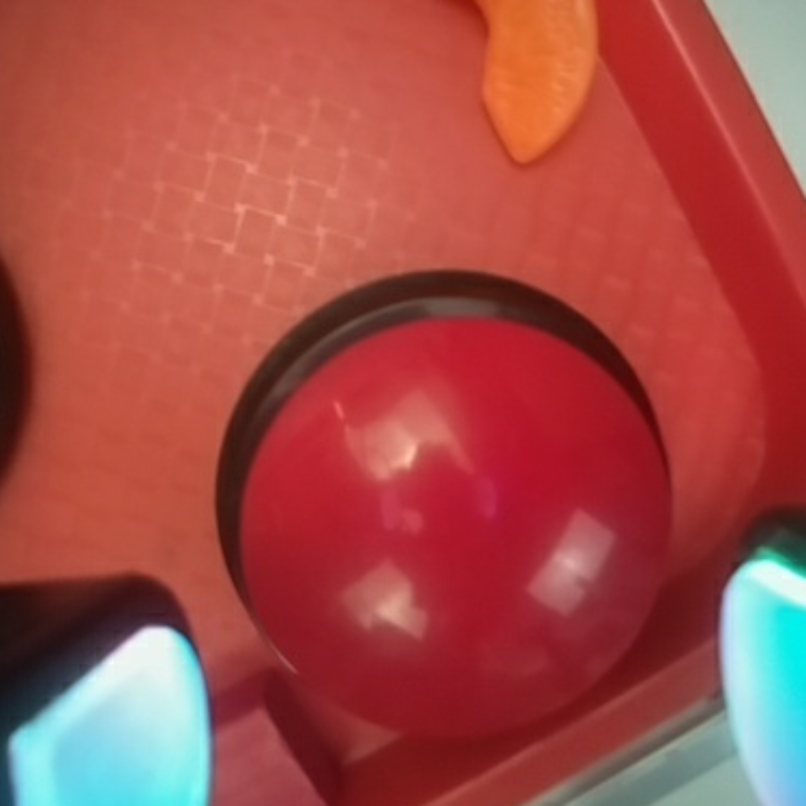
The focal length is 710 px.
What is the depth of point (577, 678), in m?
0.12
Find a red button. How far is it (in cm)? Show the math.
Pixel: (449, 517)
Edges: (239, 528), (667, 528)
Size in pixels = 667 - 239 = 428 px
Physical size ≈ 7.0 cm
Depth = focal length * physical size / size in pixels = 710 * 7.0 / 428 = 11.6 cm
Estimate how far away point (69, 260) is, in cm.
13.6
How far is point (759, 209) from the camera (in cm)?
13.8
